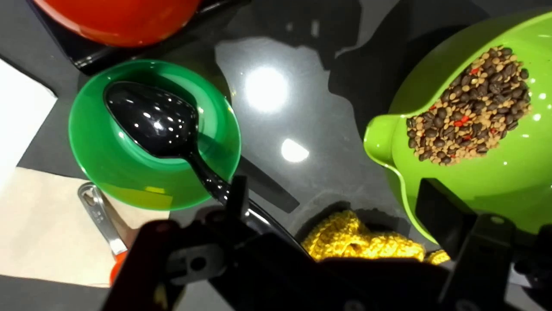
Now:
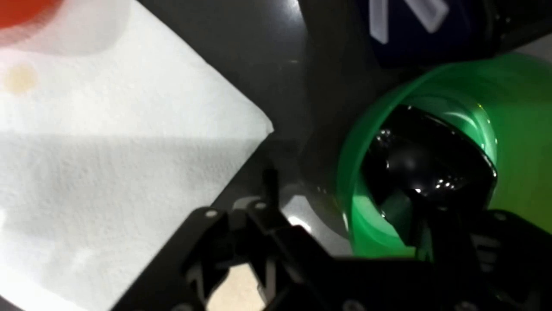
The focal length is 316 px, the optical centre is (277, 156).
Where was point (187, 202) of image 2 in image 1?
[14, 143]
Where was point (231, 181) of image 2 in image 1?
[42, 130]
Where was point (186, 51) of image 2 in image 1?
out of view
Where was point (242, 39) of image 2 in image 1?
[19, 38]
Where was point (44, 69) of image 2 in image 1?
out of view
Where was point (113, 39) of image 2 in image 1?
out of view
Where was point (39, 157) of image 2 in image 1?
out of view
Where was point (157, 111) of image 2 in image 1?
out of view
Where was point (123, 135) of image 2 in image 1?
out of view
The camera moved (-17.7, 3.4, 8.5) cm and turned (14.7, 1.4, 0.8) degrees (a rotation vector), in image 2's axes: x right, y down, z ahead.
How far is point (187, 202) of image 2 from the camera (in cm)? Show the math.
Match in image 1: (14, 143)
Lens distortion: small
Without the rotation = (14, 143) rotated by (-14.7, -1.4, -0.8) degrees = (-6, 230)
Disparity in x = -6 − 187 = -193 px
Pixels from centre = -6 − 277 = -283 px
Depth = (focal length × move right − pixels from centre × move ahead) ÷ disparity = (316 × (-17.7) − (-283) × 8.5) ÷ (-193) = (-5593.2 − (-2405.5)) ÷ (-193) = -3187.7 ÷ (-193) = 16.5 cm
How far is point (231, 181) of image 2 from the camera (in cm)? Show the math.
Match in image 1: (42, 130)
Lens distortion: small
Without the rotation = (42, 130) rotated by (-14.7, -1.4, -0.8) degrees = (27, 215)
Disparity in x = 27 − 231 = -204 px
Pixels from centre = 27 − 277 = -250 px
Depth = (focal length × move right − pixels from centre × move ahead) ÷ disparity = (316 × (-17.7) − (-250) × 8.5) ÷ (-204) = (-5593.2 − (-2125)) ÷ (-204) = -3468.2 ÷ (-204) = 17.0 cm
